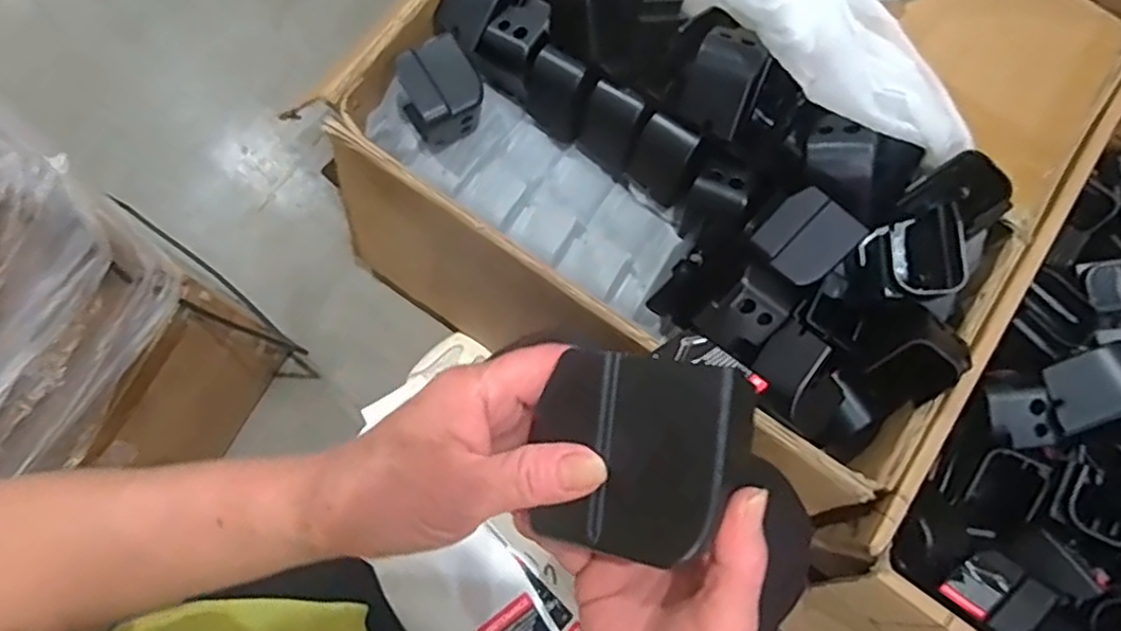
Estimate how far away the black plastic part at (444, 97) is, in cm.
66.8
